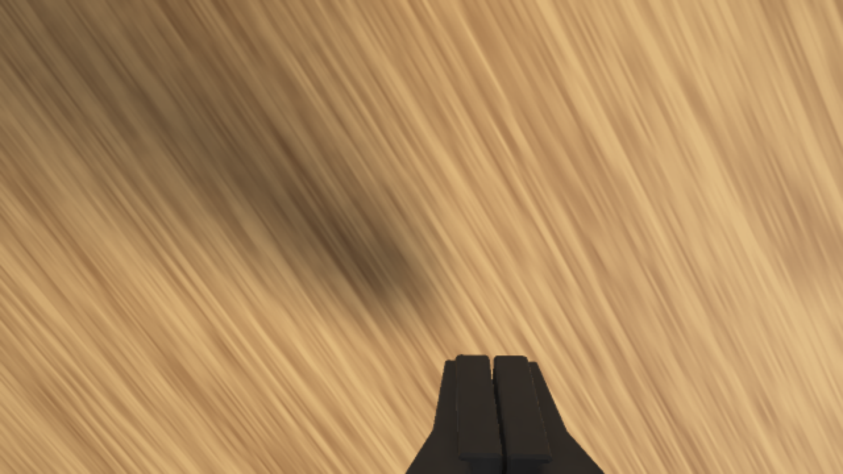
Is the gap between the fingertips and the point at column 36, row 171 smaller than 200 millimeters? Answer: Yes.
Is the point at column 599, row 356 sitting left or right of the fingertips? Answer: Right.
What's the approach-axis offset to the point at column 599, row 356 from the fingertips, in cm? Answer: 3.0 centimeters.
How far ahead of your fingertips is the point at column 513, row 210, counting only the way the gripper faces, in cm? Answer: 3.1 centimeters.
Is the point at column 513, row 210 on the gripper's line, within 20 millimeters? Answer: No.
